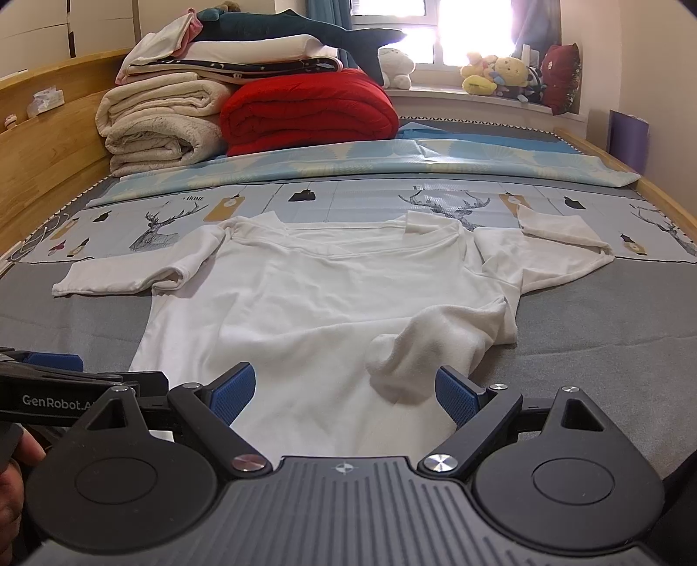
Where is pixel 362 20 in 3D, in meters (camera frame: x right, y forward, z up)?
(0.114, 1.659, 1.870)

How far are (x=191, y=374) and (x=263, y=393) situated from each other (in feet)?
0.28

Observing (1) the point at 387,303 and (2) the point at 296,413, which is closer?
(2) the point at 296,413

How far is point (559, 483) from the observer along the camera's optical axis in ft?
0.14

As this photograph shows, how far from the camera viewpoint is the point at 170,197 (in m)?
0.77

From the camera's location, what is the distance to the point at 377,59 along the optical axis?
37.21 inches

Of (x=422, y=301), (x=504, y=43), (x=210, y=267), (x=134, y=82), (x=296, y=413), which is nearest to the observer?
(x=296, y=413)

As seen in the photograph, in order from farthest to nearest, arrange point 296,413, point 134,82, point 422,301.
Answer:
point 134,82 > point 422,301 > point 296,413

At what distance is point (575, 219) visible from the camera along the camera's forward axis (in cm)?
51.0

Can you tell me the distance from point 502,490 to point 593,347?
1.173 ft

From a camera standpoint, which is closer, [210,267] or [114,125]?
[210,267]

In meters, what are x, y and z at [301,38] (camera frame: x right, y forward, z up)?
(-0.147, 0.834, 0.845)

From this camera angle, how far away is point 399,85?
1.27 metres

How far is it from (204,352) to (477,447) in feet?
1.07

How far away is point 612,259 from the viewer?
41.8 centimetres

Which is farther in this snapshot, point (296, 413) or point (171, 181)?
point (171, 181)

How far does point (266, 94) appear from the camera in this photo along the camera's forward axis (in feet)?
2.79

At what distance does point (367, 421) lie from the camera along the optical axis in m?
0.26

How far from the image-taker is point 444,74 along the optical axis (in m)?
1.75

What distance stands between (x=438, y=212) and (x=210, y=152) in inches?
32.84

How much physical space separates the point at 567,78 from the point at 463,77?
0.54m

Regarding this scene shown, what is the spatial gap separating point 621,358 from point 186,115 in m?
1.30

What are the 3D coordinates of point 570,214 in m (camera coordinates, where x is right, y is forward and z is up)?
(0.477, 0.559, 0.167)
